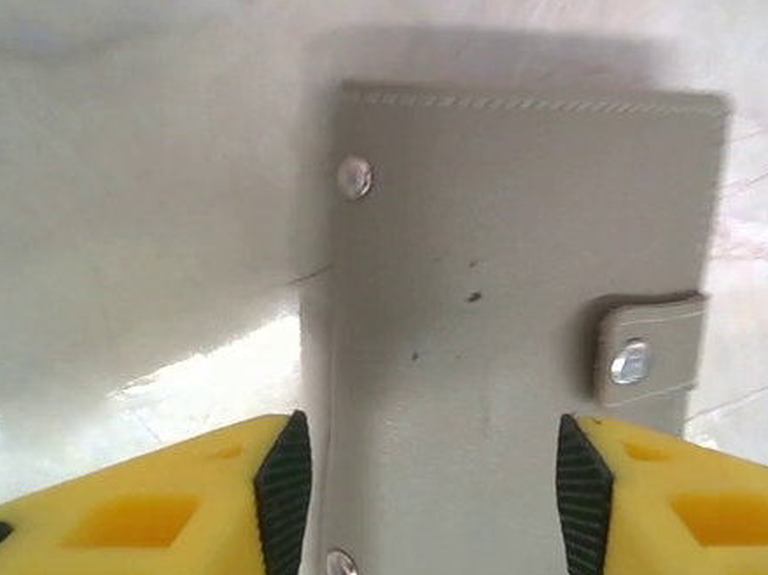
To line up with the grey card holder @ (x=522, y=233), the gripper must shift right.
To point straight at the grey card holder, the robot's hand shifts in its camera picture up.
